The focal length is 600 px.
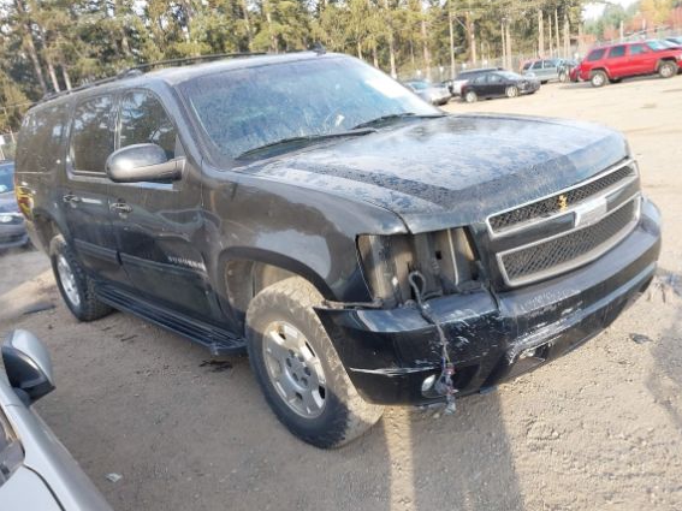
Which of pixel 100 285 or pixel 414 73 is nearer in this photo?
pixel 100 285

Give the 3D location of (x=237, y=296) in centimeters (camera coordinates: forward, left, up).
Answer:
(326, 56, -22)

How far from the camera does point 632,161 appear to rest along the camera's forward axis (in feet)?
10.4

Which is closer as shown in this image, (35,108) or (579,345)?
(579,345)

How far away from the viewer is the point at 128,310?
450cm

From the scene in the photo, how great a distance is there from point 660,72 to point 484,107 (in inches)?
299

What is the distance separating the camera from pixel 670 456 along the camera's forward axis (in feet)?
8.74

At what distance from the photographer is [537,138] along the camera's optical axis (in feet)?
9.86

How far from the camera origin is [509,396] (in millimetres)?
3299

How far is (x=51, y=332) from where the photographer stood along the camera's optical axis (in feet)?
18.4

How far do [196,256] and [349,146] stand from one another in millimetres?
1046

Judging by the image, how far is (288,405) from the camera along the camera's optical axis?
3.13 metres

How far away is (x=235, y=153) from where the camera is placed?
3222mm

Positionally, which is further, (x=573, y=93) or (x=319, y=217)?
(x=573, y=93)

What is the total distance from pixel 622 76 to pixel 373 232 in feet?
95.2

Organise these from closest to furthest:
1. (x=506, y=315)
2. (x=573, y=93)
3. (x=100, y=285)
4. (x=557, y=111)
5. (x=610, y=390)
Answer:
(x=506, y=315) → (x=610, y=390) → (x=100, y=285) → (x=557, y=111) → (x=573, y=93)

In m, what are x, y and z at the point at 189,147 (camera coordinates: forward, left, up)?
(3.26, 0.82, 0.59)

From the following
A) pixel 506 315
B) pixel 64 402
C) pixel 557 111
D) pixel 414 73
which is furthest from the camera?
pixel 414 73

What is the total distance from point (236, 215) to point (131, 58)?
51982mm

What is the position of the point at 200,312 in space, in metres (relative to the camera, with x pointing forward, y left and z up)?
(3.64, 0.85, -0.34)

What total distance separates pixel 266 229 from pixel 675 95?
1918 cm

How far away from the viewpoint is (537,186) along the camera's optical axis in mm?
2536

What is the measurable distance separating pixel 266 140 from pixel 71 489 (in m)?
2.12
